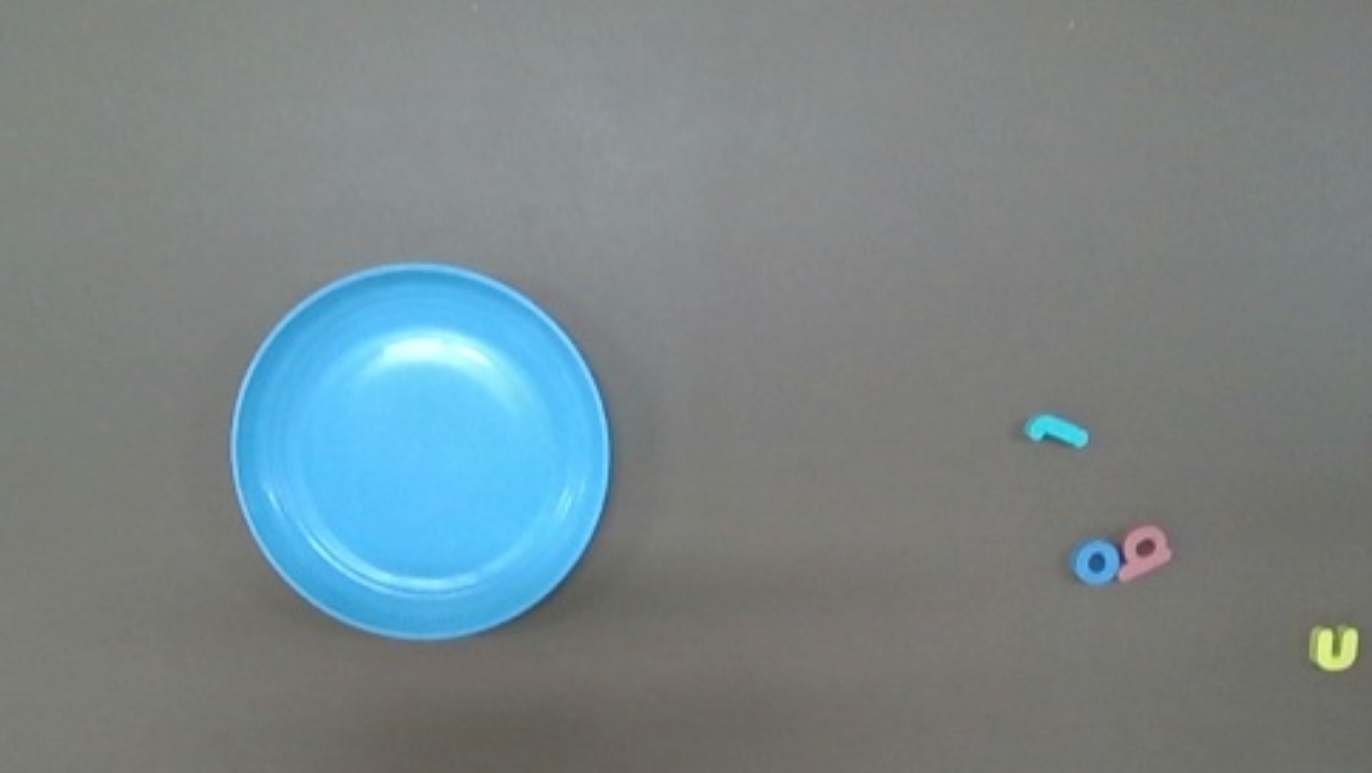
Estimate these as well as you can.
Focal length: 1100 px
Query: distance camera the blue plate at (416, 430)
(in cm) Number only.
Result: 59.2
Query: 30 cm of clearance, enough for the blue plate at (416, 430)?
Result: Yes
